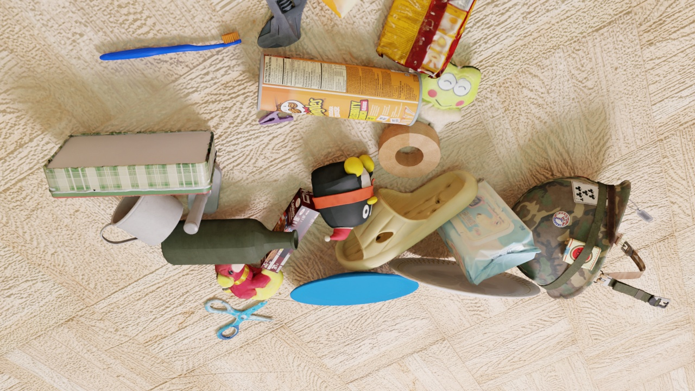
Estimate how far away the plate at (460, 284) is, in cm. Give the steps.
Opposite edges: (388, 263), (537, 294)
Actual size across the line of sight ≈ 24.9 cm
Size in the image = √((537 - 388)² + (294 - 263)²) = 152 px
Focal length ≈ 500 px
Depth = focal length × actual size / size in the image = 500 × 24.9 / 152 = 81.9 cm
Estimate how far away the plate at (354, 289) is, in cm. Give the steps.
Opposite edges: (290, 292), (418, 285)
Actual size across the line of sight ≈ 22.4 cm
Size in the image = √((418 - 290)² + (292 - 285)²) = 128 px
Depth = focal length × actual size / size in the image = 500 × 22.4 / 128 = 87.5 cm
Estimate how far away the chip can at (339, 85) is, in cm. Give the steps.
Opposite edges: (259, 82), (421, 101)
Actual size across the line of sight ≈ 22.3 cm
Size in the image = √((421 - 259)² + (101 - 82)²) = 163 px
Depth = focal length × actual size / size in the image = 500 × 22.3 / 163 = 68.4 cm
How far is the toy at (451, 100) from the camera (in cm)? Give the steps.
Opposite edges: (449, 63), (449, 123)
Actual size across the line of sight ≈ 8.7 cm
Size in the image = 123 - 63 = 60 px
Depth = focal length × actual size / size in the image = 500 × 8.7 / 60 = 72.5 cm
